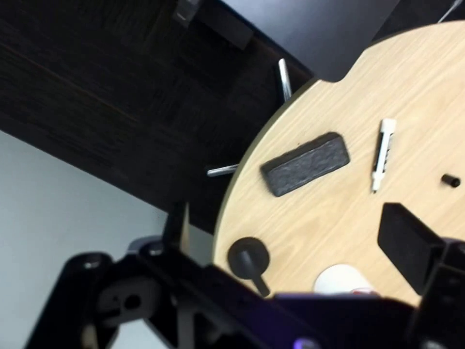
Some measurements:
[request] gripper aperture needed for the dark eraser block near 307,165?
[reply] 2.1 inches
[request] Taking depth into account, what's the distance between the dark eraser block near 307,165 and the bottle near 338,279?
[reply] 8.4 inches
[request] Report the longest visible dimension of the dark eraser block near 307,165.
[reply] 5.0 inches
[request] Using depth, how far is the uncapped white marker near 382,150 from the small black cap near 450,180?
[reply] 5.5 inches
